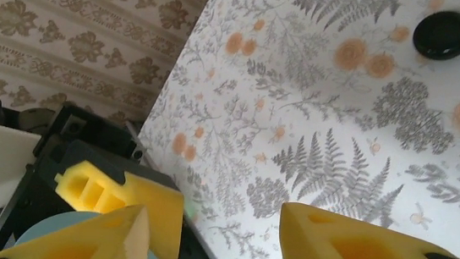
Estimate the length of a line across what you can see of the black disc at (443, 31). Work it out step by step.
True span ≈ 4.8 cm
Edge pixels: (443, 11), (443, 60)
Span in the image = 60 - 11 = 49 px
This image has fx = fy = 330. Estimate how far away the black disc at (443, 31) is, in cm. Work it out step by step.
Distance = focal length · true span / span in the image = 330 · 4.8 / 49 = 32.3 cm
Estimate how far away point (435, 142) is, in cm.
30.1
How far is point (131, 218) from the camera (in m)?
0.080
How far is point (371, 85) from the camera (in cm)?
36.3
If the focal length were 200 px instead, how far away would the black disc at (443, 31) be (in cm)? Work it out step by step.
Distance = focal length · true span / span in the image = 200 · 4.8 / 49 = 19.6 cm
